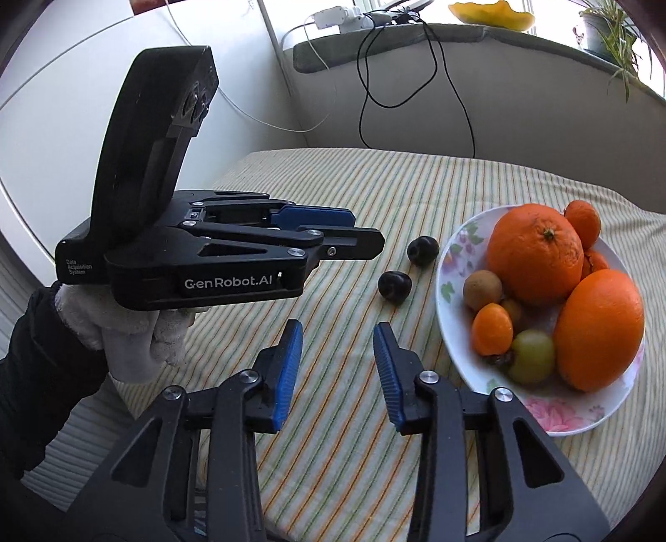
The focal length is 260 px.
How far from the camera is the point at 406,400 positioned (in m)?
0.070

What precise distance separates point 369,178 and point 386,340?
242 mm

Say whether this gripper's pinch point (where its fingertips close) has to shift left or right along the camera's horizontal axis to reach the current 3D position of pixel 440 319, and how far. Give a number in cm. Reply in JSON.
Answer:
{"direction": "right", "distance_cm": 5.8}

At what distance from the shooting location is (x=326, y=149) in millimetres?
392

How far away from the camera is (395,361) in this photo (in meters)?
0.088

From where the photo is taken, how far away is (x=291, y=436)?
0.441 feet

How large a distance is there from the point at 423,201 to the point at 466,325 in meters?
0.155

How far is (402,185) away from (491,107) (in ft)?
1.045

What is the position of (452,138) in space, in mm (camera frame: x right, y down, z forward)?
(247, -263, 451)

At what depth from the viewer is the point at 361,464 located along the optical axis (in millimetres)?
115

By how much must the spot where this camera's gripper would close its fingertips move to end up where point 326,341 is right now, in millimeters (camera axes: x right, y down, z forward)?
(-7, 18, 47)

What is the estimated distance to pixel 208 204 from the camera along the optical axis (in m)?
0.142

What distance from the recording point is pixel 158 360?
127 mm

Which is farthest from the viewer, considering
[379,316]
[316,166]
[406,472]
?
[316,166]

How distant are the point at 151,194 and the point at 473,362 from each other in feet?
0.570

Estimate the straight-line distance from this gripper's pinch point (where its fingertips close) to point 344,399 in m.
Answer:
0.051

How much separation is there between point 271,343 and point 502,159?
1.793ft

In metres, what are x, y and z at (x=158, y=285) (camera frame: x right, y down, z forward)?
(-0.063, 0.008, 0.076)

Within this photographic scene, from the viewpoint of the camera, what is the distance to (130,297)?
73 millimetres

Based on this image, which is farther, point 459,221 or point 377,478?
point 459,221

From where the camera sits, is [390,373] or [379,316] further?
[379,316]

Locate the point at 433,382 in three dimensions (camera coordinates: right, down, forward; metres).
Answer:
(0.032, 0.038, 0.072)

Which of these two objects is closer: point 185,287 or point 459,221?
point 185,287

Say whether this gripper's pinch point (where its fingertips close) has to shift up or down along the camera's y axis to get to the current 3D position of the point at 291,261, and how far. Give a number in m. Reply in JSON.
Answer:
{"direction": "up", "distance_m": 0.038}

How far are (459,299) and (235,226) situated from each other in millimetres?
136

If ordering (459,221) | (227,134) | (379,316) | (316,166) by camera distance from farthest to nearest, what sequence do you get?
(227,134) → (316,166) → (459,221) → (379,316)

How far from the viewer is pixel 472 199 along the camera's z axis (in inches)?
9.35
